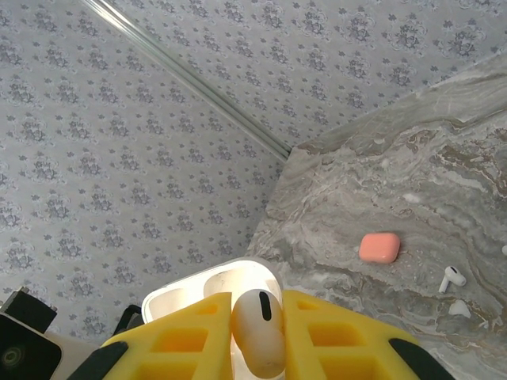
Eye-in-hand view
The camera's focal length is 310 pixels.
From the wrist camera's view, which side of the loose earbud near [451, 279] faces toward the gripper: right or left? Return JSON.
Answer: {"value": "left"}
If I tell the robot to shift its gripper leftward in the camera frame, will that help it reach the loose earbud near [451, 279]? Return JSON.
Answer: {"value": "no"}
